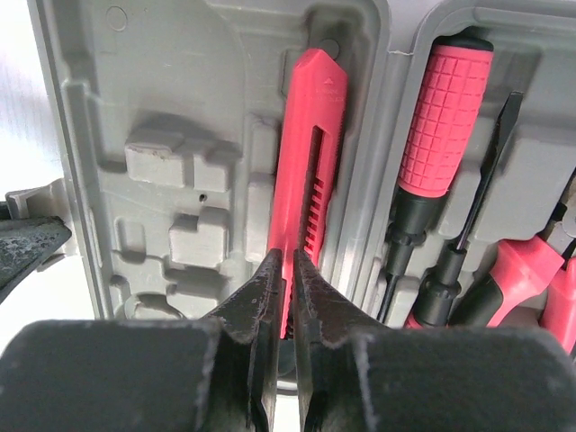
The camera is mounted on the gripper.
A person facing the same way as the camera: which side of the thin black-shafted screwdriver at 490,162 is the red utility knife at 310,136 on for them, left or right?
left
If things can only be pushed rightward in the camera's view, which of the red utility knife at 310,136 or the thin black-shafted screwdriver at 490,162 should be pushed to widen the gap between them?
the thin black-shafted screwdriver
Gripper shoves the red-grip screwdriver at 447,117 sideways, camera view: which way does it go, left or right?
right
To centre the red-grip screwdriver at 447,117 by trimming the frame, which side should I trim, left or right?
left
